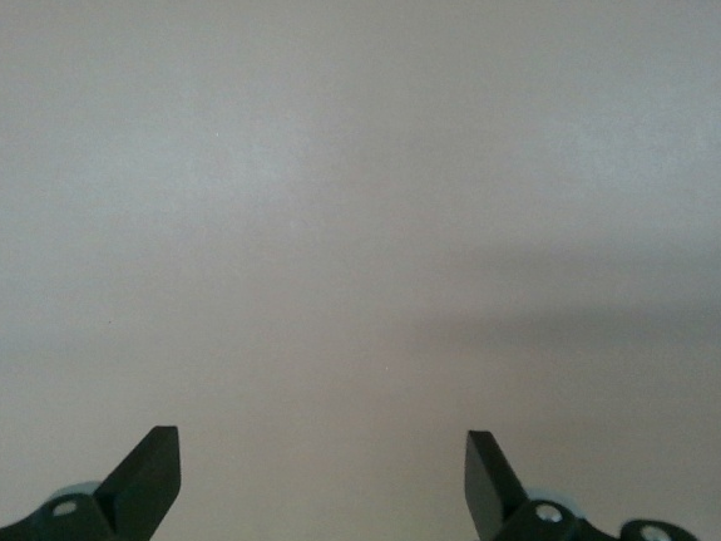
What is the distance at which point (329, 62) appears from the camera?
0.56m

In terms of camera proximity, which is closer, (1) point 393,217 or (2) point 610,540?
(2) point 610,540

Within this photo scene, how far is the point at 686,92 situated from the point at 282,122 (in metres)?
0.46

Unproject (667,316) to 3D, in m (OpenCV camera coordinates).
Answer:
(0.368, 0.056, 0.582)

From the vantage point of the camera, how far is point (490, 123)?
0.56 metres

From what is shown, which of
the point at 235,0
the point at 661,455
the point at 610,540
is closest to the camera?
the point at 610,540

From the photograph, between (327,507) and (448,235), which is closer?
(448,235)

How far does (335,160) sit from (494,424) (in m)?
0.38

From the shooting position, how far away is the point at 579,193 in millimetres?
568

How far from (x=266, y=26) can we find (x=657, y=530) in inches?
23.14

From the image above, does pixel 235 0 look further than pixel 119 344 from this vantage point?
No

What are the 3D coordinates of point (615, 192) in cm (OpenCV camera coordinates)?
(29.6, -9.0, 56.7)

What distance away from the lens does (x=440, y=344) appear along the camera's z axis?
0.59 meters

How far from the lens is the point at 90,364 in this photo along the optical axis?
1.991 feet

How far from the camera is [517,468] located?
609 millimetres

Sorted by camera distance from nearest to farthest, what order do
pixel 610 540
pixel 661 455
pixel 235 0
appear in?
pixel 610 540, pixel 235 0, pixel 661 455

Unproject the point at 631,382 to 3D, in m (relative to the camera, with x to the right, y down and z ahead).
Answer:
(0.330, 0.136, 0.592)

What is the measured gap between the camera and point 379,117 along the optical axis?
22.16 inches

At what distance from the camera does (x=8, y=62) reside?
0.56 meters

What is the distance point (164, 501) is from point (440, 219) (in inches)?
18.86

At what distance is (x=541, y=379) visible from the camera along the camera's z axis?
1.952 ft

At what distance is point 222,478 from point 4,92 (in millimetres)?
542

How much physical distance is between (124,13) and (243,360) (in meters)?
0.43
